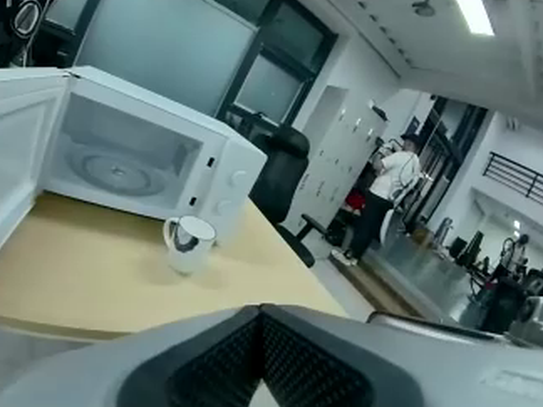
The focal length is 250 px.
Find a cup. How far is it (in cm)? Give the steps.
Location: (186, 235)
Edge pixels: (166, 245), (212, 245)
Size in the image = 212 - 166 = 46 px
Physical size: about 8.6 cm
Distance from the camera = focal length * physical size / size in the image = 250 * 8.6 / 46 = 46.7 cm
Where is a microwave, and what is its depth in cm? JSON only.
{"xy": [116, 146], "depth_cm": 71.6}
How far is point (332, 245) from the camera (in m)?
3.21
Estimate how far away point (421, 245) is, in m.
5.41
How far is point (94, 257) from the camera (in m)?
0.39
